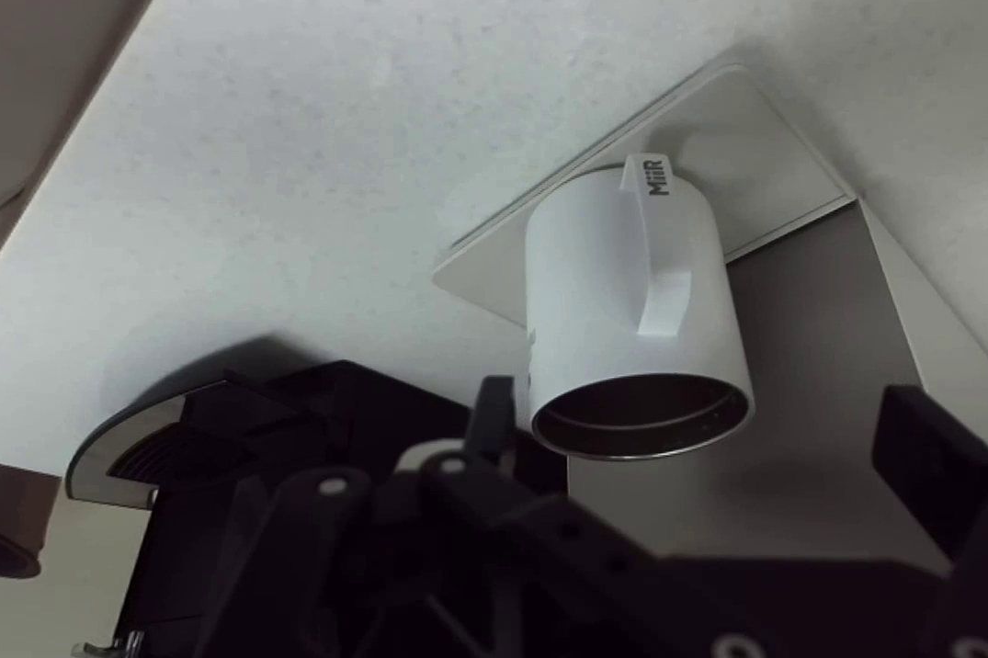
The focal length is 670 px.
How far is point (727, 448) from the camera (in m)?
0.297
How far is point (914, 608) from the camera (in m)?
0.087
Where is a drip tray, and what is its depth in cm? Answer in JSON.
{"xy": [762, 153], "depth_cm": 27.4}
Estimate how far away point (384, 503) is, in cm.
11.2
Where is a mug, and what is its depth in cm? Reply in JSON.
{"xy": [617, 262], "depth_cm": 23.8}
